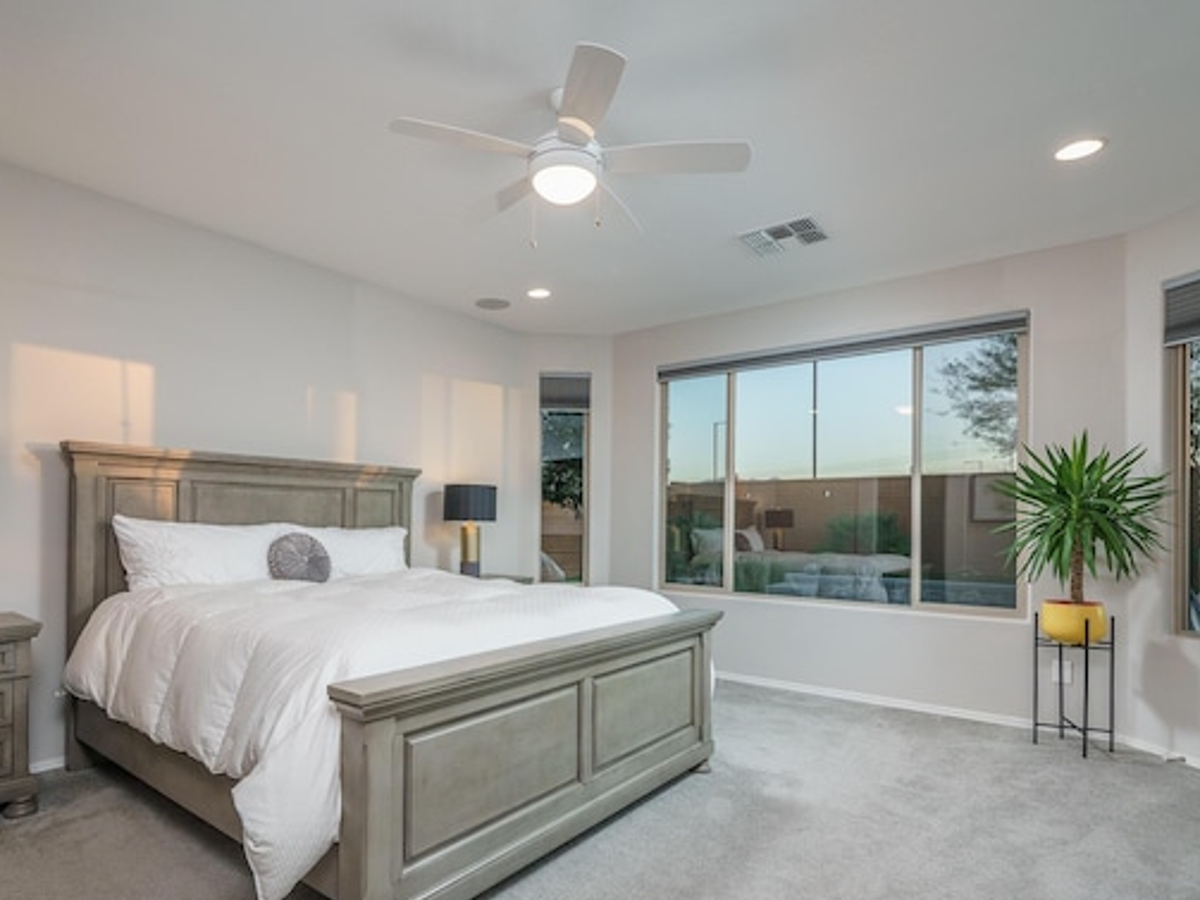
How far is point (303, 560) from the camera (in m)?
3.646
